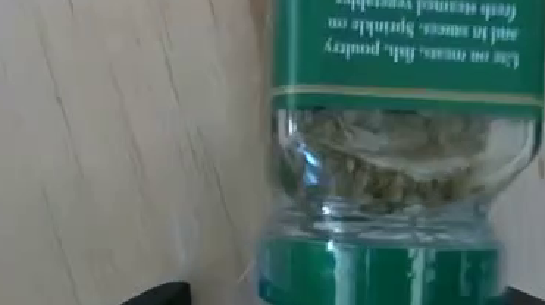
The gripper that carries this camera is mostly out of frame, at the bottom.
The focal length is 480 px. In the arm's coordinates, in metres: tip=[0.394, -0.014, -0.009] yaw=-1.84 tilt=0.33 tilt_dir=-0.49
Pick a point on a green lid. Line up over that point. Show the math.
Green lid: at (375, 274)
Going straight down, the gripper lands at: (320, 294)
Offset right in the image: about 0.002 m
Offset up in the image: about 0.011 m
Image right, in the arm's axes = (cos(yaw), sin(yaw)) = (cos(-1.84), sin(-1.84)) = (-0.266, -0.964)
Image up, in the arm's axes = (-sin(yaw), cos(yaw)) = (0.964, -0.266)
Move = offset right * image right + offset up * image up = 0.002 * (-0.266, -0.964) + 0.011 * (0.964, -0.266) = (0.010, -0.005) m
Target = tip + move = (0.394, -0.014) + (0.010, -0.005) = (0.404, -0.019) m
Distance to move = sqrt(0.010^2 + (-0.005)^2) = 0.011 m
Already lined up (within 0.02 m)? 0.011 < 0.02, so yes
